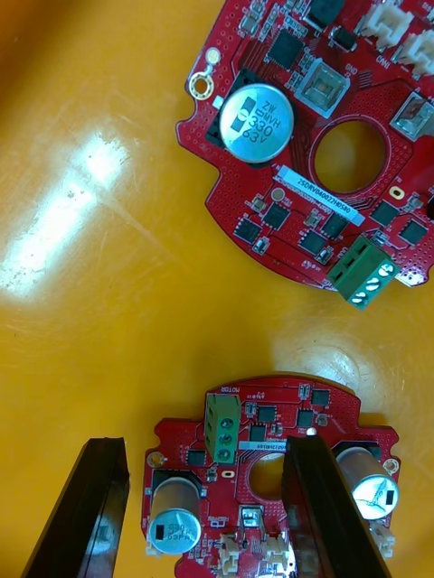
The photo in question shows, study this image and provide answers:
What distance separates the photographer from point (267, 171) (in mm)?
95

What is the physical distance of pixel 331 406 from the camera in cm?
12.3

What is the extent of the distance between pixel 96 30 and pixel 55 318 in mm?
80

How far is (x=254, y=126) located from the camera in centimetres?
7.5

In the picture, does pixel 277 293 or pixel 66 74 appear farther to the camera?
pixel 277 293

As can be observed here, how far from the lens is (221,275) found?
10.9 cm

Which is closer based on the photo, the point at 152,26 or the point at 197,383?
the point at 152,26

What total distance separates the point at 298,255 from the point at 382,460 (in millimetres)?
85

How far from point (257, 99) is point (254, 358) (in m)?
0.078

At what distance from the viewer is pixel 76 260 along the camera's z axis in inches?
4.14

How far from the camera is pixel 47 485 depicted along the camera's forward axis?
0.428 feet

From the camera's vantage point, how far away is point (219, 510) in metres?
0.127

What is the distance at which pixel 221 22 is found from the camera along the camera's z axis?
81 mm

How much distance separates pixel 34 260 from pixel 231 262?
5.8 cm

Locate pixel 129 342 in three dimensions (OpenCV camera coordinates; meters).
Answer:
(-0.025, 0.020, 0.114)

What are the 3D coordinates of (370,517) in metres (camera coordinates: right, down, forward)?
(0.052, 0.076, 0.112)

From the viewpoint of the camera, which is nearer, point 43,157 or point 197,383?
point 43,157

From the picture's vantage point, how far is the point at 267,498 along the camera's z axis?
128 millimetres

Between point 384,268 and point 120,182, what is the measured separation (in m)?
0.074

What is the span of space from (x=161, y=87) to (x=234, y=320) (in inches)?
2.75

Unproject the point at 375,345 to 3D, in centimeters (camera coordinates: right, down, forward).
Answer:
(5.6, 2.2, 11.9)
